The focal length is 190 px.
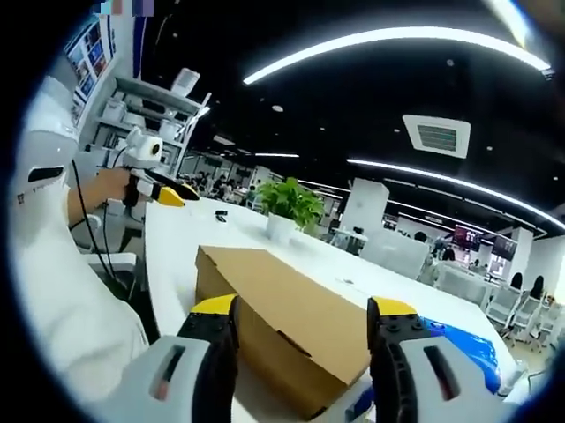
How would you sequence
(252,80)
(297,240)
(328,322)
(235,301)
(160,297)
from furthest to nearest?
(252,80) → (297,240) → (160,297) → (328,322) → (235,301)

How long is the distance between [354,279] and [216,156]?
5959 mm

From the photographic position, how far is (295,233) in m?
1.366

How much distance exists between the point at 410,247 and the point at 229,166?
5.583 metres

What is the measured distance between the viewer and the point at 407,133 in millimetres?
2437

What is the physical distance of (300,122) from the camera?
140.60 inches

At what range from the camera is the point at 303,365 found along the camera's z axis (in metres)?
0.120

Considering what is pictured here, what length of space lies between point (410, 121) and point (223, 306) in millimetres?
2707

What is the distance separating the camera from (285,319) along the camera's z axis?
0.555ft

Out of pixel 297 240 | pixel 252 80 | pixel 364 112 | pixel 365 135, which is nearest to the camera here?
pixel 297 240

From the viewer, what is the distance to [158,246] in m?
0.378

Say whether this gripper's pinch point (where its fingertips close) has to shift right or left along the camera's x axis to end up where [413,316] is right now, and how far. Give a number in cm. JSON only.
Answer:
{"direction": "right", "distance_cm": 4.9}

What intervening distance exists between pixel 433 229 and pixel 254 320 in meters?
5.927

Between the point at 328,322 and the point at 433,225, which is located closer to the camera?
the point at 328,322

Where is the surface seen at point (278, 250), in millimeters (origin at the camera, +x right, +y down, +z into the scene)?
(-83, 154, 779)

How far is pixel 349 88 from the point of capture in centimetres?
205.1

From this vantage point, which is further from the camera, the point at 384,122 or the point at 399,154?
the point at 399,154

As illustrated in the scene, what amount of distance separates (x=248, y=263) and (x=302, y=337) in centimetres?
17.0

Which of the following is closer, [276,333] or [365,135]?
[276,333]

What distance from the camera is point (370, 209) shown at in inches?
215.98

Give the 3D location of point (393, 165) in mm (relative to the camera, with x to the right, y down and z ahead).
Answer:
(2158, -1124, 3721)

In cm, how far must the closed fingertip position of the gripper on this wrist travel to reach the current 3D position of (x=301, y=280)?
16.9

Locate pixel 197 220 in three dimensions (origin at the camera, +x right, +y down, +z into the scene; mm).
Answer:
(-466, 28, 770)

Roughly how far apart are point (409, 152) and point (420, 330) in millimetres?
3746

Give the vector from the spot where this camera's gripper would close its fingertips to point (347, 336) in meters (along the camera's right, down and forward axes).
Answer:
(0.040, 0.072, 0.032)

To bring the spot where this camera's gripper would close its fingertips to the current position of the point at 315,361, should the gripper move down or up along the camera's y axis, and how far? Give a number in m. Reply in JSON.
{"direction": "down", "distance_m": 0.063}

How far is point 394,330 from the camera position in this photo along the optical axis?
0.214 ft
